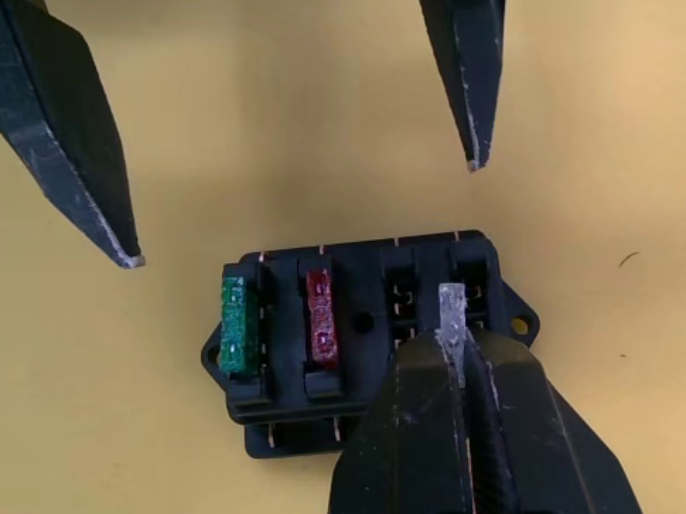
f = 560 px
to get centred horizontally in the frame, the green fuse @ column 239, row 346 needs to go right.
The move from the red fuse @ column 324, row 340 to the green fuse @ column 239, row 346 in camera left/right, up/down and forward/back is 18 millimetres to the left, 1 millimetre down and 3 millimetres back.
